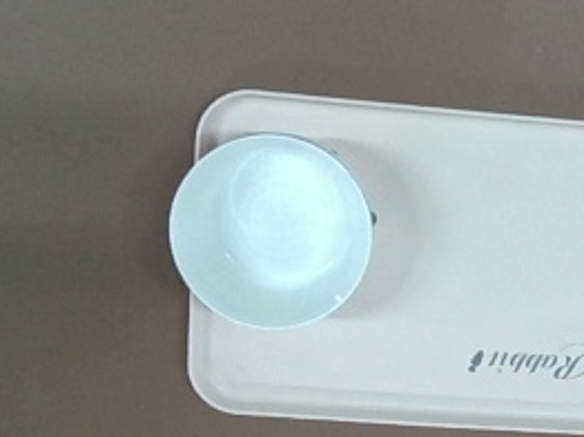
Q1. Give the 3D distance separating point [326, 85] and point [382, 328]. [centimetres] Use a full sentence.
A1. From point [326, 85] to point [382, 328] it is 16.8 centimetres.

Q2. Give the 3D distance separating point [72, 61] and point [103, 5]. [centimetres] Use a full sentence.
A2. From point [72, 61] to point [103, 5] it is 4.1 centimetres.

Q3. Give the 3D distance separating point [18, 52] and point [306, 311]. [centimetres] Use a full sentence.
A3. From point [18, 52] to point [306, 311] it is 24.3 centimetres.

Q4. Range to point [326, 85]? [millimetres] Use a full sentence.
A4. The z-distance from the camera to point [326, 85] is 561 millimetres.

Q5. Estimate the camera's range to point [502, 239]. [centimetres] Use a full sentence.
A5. Point [502, 239] is at a depth of 56.8 centimetres.

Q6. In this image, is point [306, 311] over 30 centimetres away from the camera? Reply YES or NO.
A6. YES.

